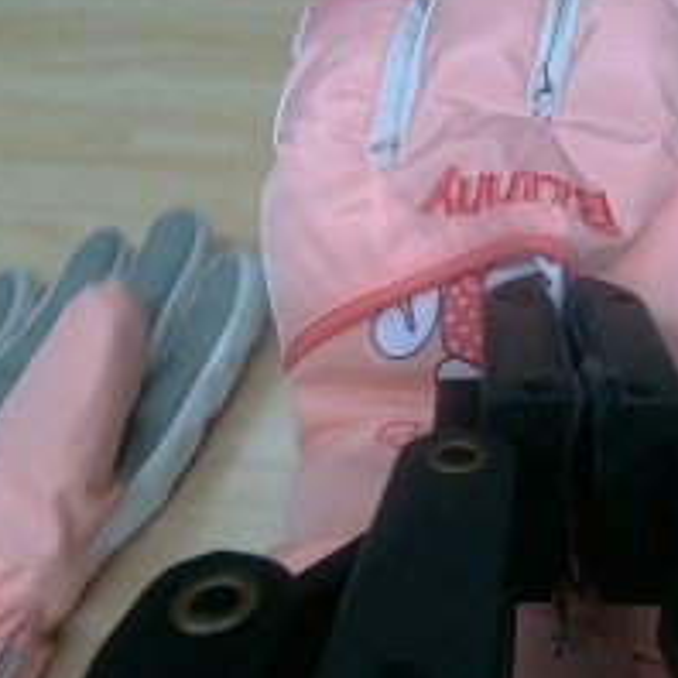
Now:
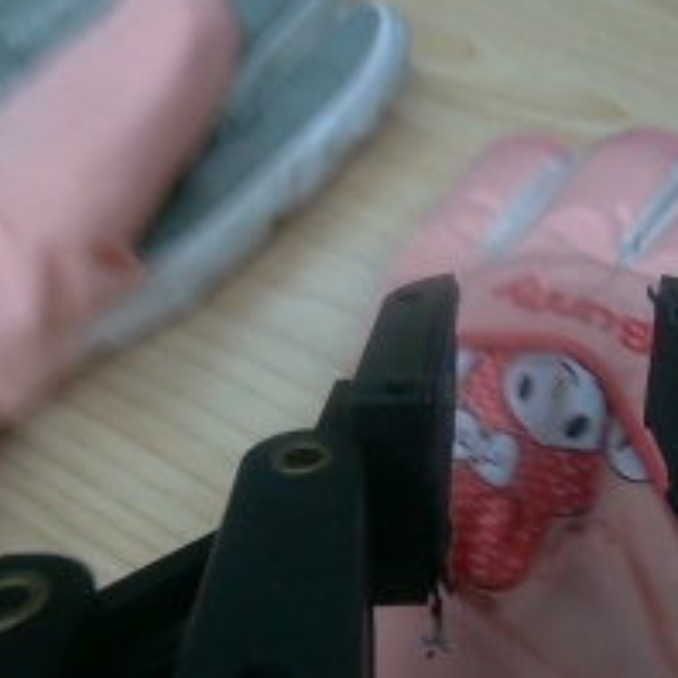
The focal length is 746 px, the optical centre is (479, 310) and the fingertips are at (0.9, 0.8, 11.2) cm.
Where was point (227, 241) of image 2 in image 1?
[175, 448]
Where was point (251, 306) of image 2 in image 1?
[206, 487]
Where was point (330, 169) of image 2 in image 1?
[234, 374]
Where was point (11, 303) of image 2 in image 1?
[44, 539]
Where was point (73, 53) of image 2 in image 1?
[36, 357]
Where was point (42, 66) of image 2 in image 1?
[18, 372]
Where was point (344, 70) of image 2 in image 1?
[227, 306]
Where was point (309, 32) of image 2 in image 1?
[190, 286]
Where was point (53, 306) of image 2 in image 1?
[70, 533]
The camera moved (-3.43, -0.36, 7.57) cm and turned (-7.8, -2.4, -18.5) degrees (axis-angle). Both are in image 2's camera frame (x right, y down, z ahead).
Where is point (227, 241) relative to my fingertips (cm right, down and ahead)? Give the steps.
In image 1: (175, 448)
Lens distortion: small
Corrected for the turn = (175, 448) rotated by (7.8, 2.4, 18.5) degrees = (201, 250)
Parallax in x = 201 - 227 = -26 px
Pixels from centre = 201 - 479 = -278 px
Depth = (focal length * move right - pixels from centre * move ahead) / parallax = (746 * (-3.43) - (-278) * 7.57) / (-26) = (-2558.78 - (-2104.46)) / (-26) = -454.32 / (-26) = 17.5 cm
Right of the camera = (x - centre x) * depth / focal length = (227 - 479) * 17.5 / 746 = -5.9 cm
Down from the camera = (y - centre y) * depth / focal length = (241 - 310) * 17.5 / 746 = -1.6 cm
From the fingertips = (right, down, depth) - fingertips = (-5.9, -1.6, 17.5) - (0.9, 0.8, 11.2) = (-6.8, -2.4, 6.3) cm
Between the fingers? no
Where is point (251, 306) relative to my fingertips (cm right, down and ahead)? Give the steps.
In image 1: (206, 487)
Lens distortion: small
Corrected for the turn = (206, 487) rotated by (7.8, 2.4, 18.5) degrees = (220, 295)
Parallax in x = 220 - 251 = -31 px
Pixels from centre = 220 - 479 = -259 px
Depth = (focal length * move right - pixels from centre * move ahead) / parallax = (746 * (-3.43) - (-259) * 7.57) / (-31) = (-2558.78 - (-1960.63)) / (-31) = -598.15 / (-31) = 19.3 cm
Right of the camera = (x - centre x) * depth / focal length = (251 - 479) * 19.3 / 746 = -5.9 cm
Down from the camera = (y - centre y) * depth / focal length = (306 - 310) * 19.3 / 746 = -0.1 cm
From the fingertips = (right, down, depth) - fingertips = (-5.9, -0.1, 19.3) - (0.9, 0.8, 11.2) = (-6.8, -0.9, 8.1) cm
Between the fingers? no
